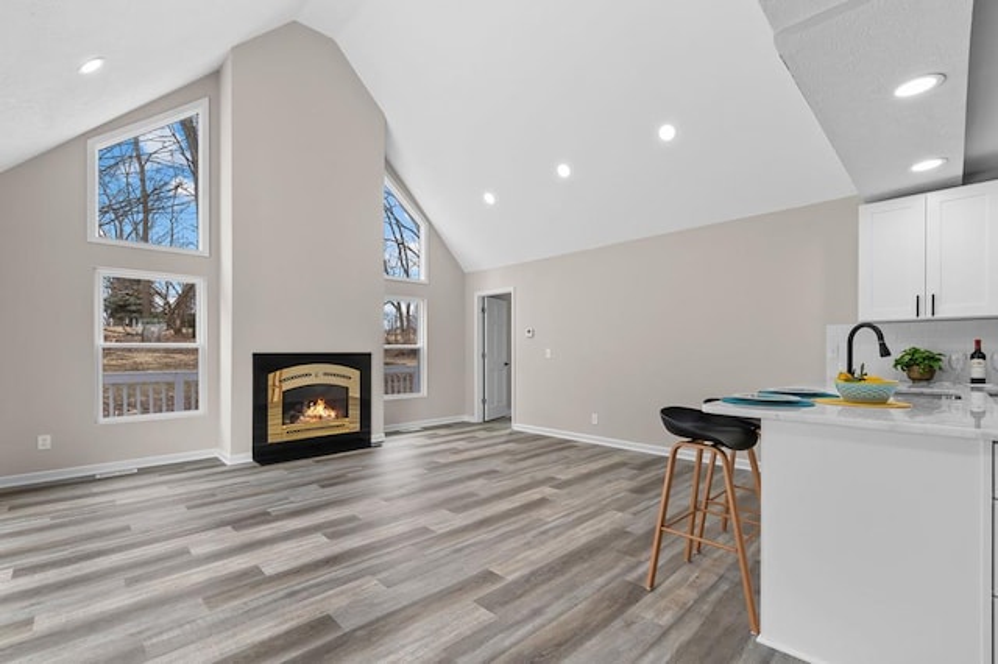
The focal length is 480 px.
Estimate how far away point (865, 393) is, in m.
2.023
